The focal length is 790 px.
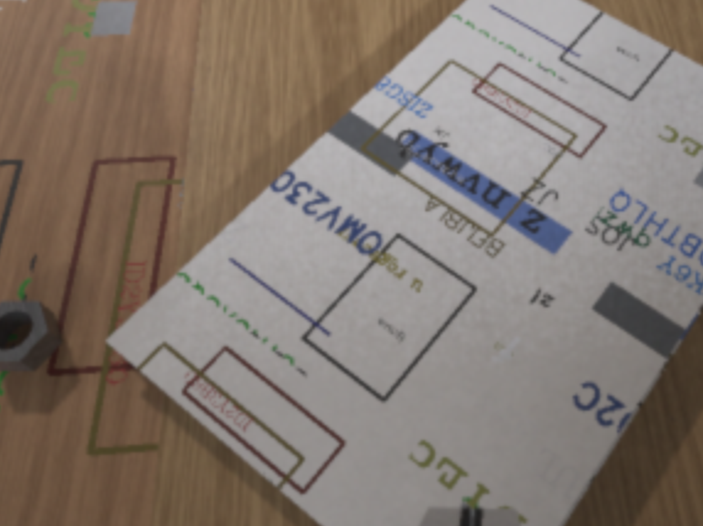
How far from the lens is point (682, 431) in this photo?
0.231m

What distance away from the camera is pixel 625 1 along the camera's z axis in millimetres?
308

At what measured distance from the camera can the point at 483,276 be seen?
0.253m

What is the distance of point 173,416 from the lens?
0.260 metres

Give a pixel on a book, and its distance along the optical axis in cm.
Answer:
(470, 271), 25.5 cm

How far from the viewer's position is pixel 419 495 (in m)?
0.228

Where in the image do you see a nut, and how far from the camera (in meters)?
(6, 323), 0.277 meters
